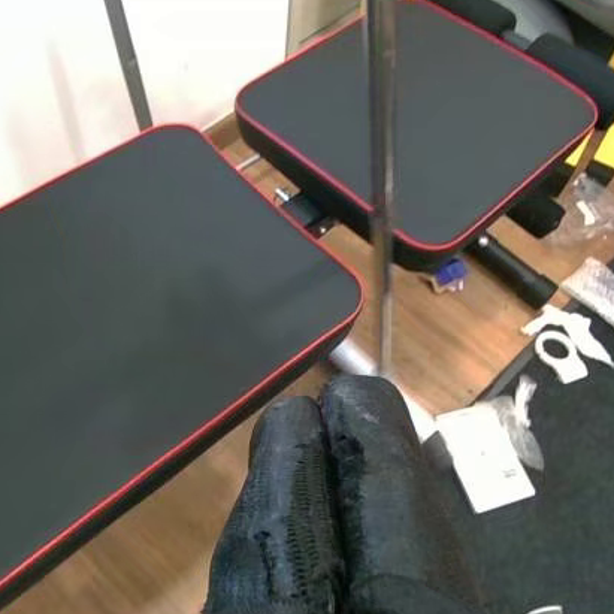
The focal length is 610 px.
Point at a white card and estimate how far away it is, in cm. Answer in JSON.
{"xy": [490, 472], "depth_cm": 85.3}
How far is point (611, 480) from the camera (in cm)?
86.7
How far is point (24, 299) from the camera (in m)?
0.445
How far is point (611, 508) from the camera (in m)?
0.847
